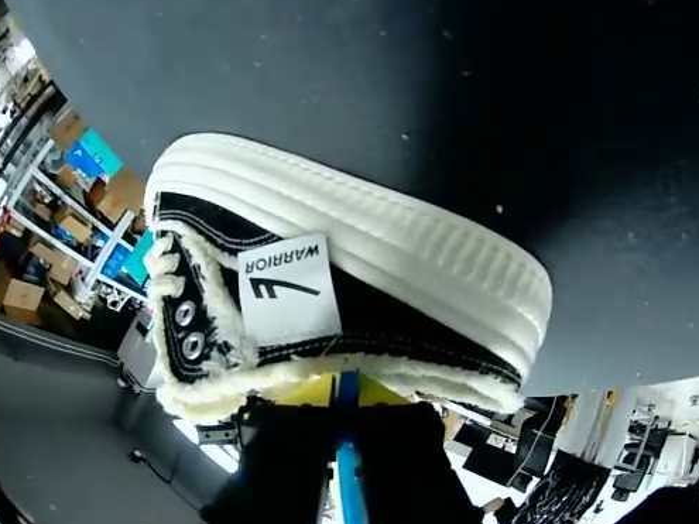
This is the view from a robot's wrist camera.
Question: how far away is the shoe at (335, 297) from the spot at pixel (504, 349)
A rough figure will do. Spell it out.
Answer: fifty-eight millimetres

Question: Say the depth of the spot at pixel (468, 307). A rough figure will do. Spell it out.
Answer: eighty-five millimetres

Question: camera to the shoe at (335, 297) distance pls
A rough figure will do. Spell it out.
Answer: ninety-five millimetres

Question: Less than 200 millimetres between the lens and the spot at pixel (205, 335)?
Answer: yes

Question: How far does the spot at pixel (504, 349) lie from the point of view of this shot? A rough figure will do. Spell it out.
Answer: eighty-two millimetres

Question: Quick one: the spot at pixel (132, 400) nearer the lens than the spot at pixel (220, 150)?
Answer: no

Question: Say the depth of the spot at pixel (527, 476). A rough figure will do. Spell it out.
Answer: one thousand six hundred seventy-one millimetres

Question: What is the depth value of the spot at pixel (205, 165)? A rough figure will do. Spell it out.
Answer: one hundred twenty-four millimetres

